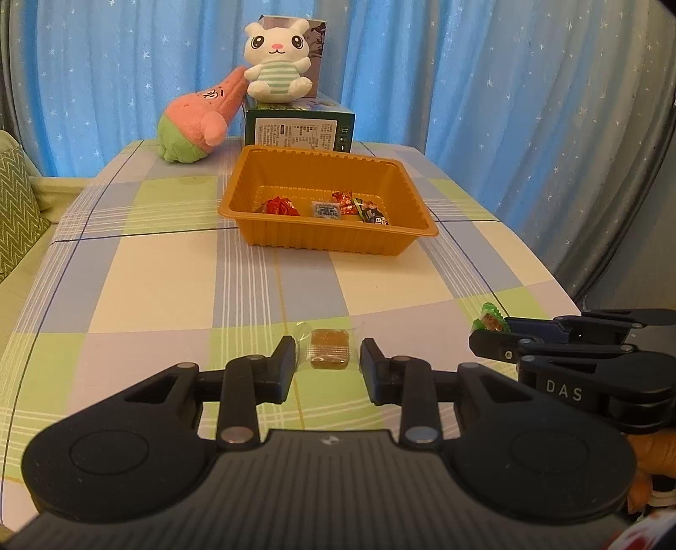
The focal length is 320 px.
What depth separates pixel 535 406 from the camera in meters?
0.062

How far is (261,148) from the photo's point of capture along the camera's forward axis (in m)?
0.489

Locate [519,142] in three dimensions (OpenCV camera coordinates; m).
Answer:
(0.628, -0.415, 0.854)

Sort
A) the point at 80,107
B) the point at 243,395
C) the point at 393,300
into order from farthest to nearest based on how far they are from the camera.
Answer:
1. the point at 80,107
2. the point at 393,300
3. the point at 243,395

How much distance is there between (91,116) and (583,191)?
1830 millimetres

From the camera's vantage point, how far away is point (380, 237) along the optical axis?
395mm

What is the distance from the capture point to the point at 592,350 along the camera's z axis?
0.362ft

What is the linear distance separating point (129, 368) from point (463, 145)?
1.018m

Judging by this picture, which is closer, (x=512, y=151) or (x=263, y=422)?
(x=263, y=422)

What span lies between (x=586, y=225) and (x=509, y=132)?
0.518 m

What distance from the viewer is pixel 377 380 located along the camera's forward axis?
9.9 cm

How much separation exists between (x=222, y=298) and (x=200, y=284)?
1.37 inches

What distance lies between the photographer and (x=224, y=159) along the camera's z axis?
0.602 meters

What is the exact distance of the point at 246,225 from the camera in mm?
368

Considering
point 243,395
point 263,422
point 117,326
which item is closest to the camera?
point 243,395

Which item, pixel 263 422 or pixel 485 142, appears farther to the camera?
pixel 485 142

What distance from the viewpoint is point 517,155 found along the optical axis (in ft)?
2.930

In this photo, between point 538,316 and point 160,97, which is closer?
point 538,316

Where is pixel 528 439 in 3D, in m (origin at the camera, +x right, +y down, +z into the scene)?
(0.043, 0.037, 0.051)

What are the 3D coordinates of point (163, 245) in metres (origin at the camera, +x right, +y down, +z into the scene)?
(-0.224, -0.030, 0.384)

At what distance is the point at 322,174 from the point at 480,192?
682mm

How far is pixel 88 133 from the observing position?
2.785 ft

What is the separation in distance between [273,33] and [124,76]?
0.643 m
